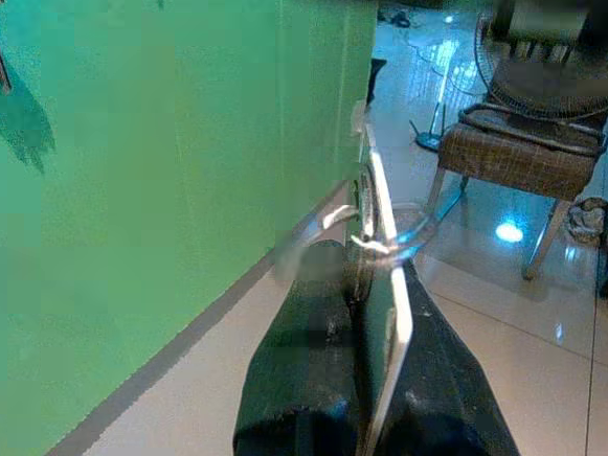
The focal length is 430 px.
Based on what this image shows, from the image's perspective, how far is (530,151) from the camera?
0.847m

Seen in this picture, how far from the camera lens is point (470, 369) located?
64mm

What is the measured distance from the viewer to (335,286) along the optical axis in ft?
0.251

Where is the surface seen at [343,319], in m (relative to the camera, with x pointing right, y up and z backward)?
(0.006, -0.015, -0.069)

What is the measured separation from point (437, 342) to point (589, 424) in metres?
0.842

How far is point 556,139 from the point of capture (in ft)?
2.798

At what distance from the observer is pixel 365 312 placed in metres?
0.070

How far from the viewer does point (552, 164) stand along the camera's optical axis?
2.729ft

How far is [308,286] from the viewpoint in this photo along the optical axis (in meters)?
0.076

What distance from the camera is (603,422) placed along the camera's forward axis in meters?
0.701

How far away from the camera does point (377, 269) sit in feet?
0.213

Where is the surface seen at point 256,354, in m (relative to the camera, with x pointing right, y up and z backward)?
(-0.007, -0.020, -0.068)

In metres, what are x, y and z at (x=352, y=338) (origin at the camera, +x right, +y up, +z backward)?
(0.008, -0.017, -0.067)
